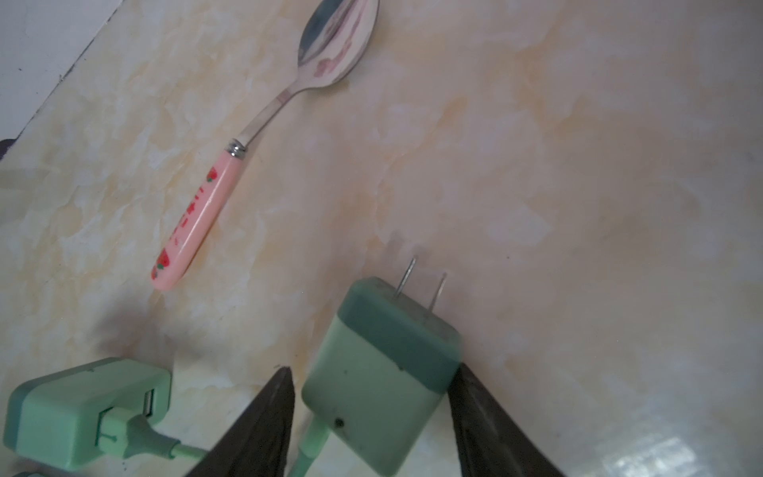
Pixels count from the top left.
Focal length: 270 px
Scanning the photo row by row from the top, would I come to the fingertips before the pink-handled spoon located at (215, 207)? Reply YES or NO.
NO.
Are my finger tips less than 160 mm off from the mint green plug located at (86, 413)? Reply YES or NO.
YES.
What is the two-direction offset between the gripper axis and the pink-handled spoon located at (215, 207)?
Left 80 mm, up 37 mm.
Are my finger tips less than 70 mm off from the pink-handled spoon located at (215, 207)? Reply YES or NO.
NO.
